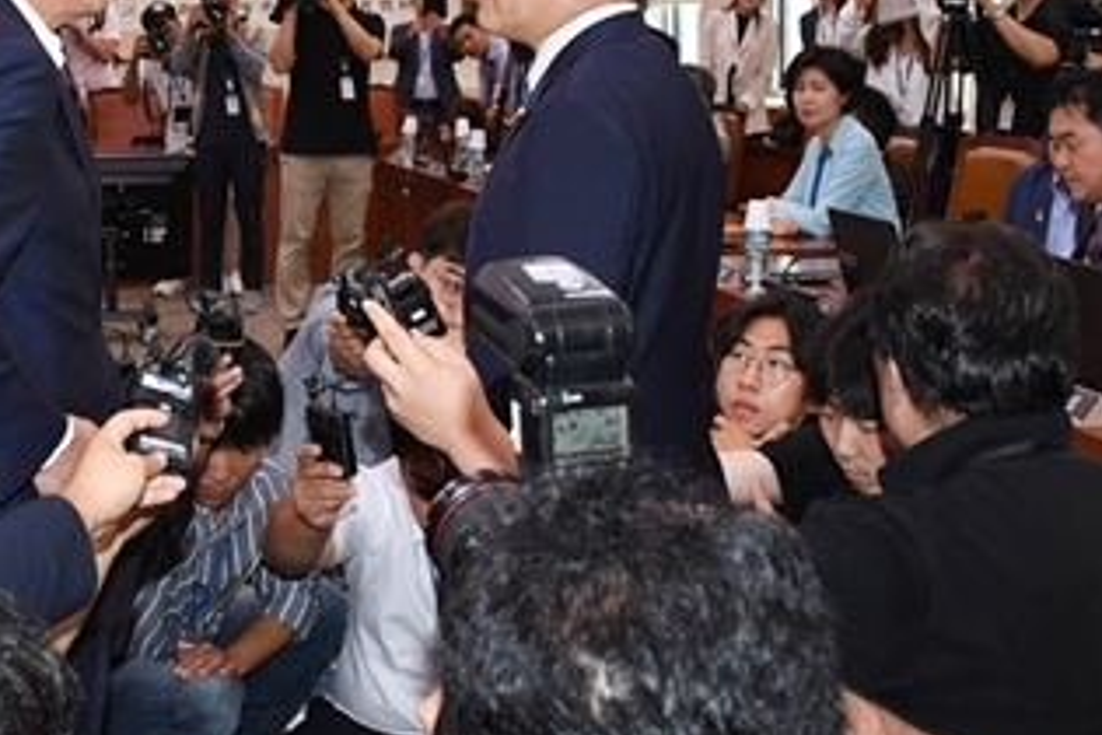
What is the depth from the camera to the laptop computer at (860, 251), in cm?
399.6
